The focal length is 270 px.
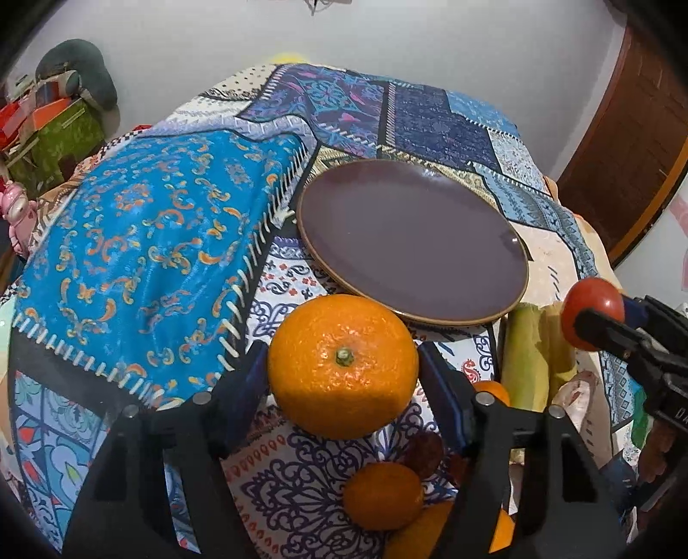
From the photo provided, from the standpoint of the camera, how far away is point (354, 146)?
0.990ft

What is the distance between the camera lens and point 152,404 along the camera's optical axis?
92 millimetres

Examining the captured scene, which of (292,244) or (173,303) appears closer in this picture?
(173,303)

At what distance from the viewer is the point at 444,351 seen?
0.155 metres

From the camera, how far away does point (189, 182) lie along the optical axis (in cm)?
16.8

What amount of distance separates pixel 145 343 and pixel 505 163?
54.7 cm

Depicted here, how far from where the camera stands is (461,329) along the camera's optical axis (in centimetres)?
16.8

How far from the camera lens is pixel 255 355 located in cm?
9.7

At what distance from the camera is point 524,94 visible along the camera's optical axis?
1.042 m

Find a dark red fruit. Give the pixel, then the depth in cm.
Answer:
(423, 451), 10.9 cm

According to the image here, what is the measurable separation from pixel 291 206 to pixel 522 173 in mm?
431

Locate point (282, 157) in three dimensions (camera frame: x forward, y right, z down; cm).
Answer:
(20.9, -5.4, -10.4)

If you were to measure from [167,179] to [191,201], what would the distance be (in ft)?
0.109

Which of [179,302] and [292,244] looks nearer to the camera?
[179,302]

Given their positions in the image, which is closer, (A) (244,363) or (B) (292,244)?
(A) (244,363)

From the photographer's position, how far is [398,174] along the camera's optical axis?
252 millimetres

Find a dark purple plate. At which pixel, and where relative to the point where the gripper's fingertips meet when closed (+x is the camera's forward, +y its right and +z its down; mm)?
[408, 241], offset (77, 52, -64)

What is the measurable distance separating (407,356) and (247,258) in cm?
10.8

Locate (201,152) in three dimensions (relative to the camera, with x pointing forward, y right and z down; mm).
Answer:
(193, -129, -113)
